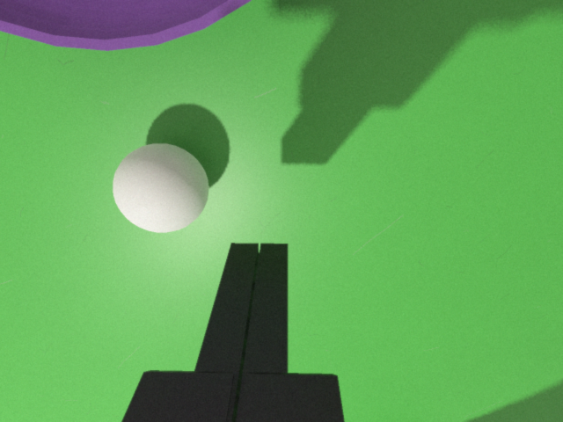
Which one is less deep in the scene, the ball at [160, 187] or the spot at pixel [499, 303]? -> The ball at [160, 187].
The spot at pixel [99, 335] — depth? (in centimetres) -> 21.2 centimetres.
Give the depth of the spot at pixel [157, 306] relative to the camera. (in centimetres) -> 19.7 centimetres.
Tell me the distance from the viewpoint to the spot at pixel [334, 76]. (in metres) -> 0.126 metres.
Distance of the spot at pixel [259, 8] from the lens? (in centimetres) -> 11.5 centimetres.
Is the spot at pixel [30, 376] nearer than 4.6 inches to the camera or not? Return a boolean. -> False
